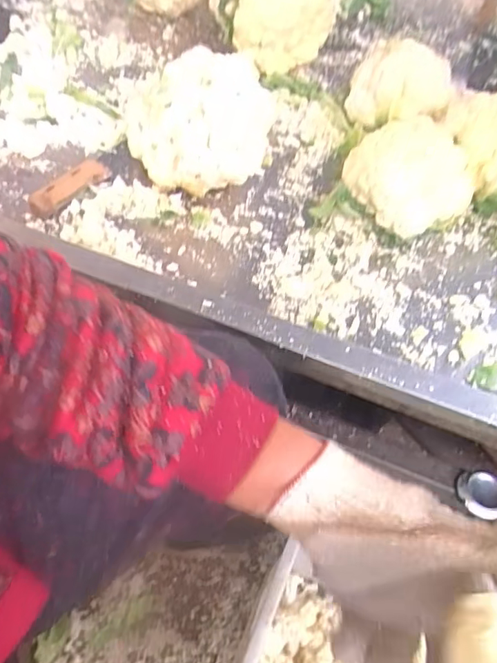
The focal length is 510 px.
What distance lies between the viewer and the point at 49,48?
864 mm

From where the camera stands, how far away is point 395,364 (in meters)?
0.500

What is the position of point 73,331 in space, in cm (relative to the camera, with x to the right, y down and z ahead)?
(-10.5, 0.0, 30.0)

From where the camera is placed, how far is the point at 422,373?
1.605 ft

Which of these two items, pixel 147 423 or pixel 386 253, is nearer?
pixel 147 423

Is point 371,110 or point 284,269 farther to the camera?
point 371,110

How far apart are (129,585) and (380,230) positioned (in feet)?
2.103

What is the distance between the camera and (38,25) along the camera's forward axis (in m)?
0.891

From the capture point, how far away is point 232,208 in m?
0.700

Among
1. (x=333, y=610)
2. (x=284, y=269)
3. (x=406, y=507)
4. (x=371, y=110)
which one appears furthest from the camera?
(x=371, y=110)

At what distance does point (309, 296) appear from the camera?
0.615 m

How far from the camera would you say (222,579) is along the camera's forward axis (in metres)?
0.768

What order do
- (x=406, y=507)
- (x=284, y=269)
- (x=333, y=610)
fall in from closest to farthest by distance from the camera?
(x=406, y=507), (x=284, y=269), (x=333, y=610)

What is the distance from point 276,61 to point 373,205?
38.3cm

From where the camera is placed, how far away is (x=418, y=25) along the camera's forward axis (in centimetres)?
113.0

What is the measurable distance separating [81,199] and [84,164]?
54 mm

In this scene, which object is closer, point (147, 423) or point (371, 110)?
point (147, 423)

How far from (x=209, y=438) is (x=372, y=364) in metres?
0.236

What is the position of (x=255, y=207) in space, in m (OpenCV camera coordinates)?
(0.009, -0.170, 0.708)

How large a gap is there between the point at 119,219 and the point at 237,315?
9.81 inches

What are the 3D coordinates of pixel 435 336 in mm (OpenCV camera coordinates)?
(220, 7, 603)

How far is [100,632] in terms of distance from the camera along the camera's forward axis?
70.9 cm

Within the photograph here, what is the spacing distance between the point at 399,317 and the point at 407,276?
7.4cm
